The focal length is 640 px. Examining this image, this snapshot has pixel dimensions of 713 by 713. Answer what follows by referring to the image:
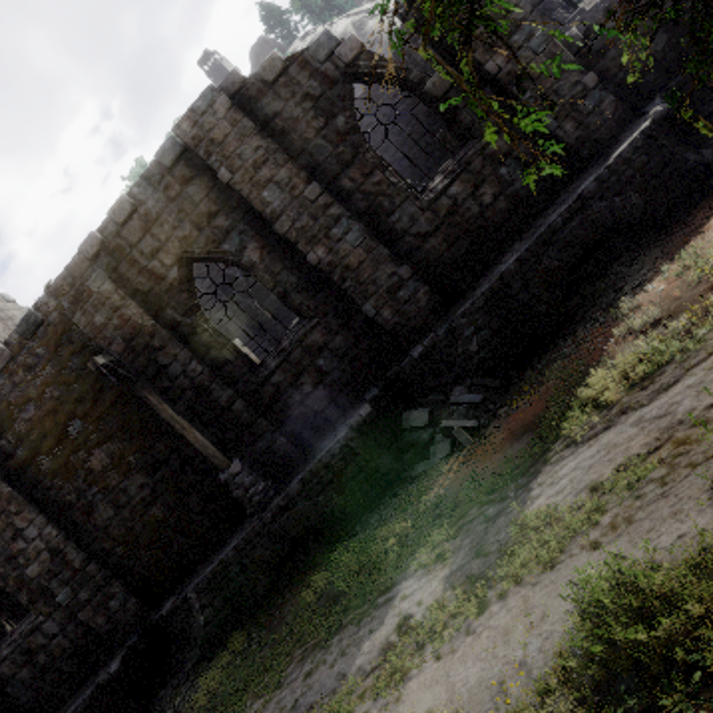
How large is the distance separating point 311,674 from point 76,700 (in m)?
8.32

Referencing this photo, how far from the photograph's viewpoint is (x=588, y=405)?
374 inches

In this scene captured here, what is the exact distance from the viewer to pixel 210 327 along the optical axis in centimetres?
1453

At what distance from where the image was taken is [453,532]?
9.31 metres

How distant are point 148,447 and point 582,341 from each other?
9.48 meters

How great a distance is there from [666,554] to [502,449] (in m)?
4.51

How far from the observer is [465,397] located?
41.4 feet

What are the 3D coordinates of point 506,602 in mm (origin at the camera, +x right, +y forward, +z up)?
(1613, 7348, -2732)

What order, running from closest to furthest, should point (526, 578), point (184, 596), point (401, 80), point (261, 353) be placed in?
point (526, 578)
point (184, 596)
point (401, 80)
point (261, 353)

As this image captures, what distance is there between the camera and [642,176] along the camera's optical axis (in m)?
12.7

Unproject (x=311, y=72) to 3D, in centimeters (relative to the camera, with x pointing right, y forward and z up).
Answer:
(-105, 1393, 614)

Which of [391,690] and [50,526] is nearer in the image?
[391,690]

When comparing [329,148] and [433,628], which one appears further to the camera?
[329,148]

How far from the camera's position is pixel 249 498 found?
13080mm

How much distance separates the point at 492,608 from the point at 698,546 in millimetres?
2314

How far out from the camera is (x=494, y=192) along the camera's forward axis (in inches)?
574

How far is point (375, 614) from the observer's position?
9238 mm

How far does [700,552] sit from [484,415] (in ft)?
20.7

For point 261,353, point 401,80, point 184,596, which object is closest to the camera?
point 184,596

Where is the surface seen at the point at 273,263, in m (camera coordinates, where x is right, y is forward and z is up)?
(-1.93, 14.28, 2.09)

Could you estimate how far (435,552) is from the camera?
921cm

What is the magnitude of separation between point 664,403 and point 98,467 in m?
11.8

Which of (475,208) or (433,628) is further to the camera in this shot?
(475,208)
